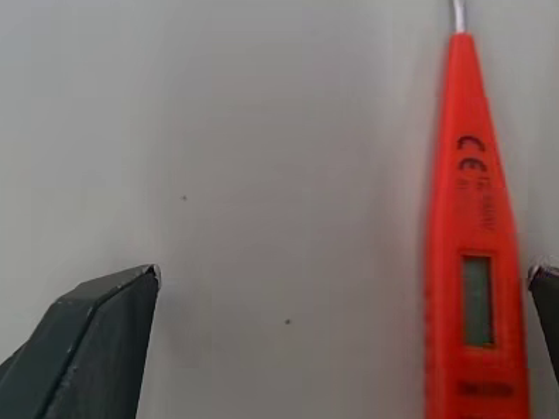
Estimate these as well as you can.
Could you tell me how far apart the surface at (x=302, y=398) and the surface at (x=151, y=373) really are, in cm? 2.8
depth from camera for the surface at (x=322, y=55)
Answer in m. 0.119
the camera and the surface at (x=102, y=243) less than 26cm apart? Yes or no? Yes.
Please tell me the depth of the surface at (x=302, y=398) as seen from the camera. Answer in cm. 9.9
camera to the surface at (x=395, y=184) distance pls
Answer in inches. 4.3
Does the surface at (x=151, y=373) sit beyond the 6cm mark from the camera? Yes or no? Yes.
